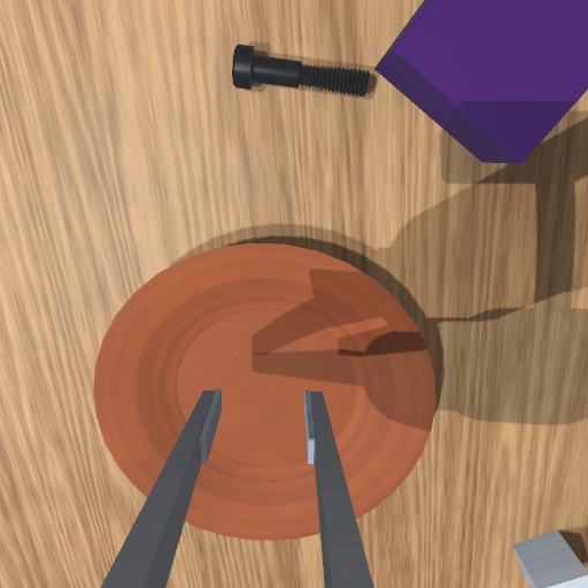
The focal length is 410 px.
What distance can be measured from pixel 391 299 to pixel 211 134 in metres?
0.106

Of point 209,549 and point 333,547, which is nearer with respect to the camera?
point 333,547

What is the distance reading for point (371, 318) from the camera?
0.622 ft

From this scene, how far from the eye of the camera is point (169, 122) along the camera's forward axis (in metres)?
0.175

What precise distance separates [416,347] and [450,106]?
101mm

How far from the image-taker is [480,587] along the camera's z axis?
0.264 meters

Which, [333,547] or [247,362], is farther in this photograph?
[247,362]

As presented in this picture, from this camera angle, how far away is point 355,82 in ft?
0.526

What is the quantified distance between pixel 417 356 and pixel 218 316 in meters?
0.095

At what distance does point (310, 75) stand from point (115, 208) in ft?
0.339

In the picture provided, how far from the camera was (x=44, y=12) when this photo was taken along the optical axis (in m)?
0.161

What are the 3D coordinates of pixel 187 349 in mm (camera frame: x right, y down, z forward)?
(-53, 28, 205)

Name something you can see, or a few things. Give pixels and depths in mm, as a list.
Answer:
- plate (263,371): 209 mm
- block (555,572): 230 mm
- box (503,52): 138 mm
- bolt (293,74): 158 mm

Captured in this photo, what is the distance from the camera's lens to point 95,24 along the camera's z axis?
0.162 meters

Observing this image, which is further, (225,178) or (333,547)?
(225,178)

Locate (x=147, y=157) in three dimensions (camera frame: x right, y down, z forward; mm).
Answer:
(-65, -60, 179)

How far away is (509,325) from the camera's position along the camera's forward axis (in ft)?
0.678

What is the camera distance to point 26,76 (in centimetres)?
16.8
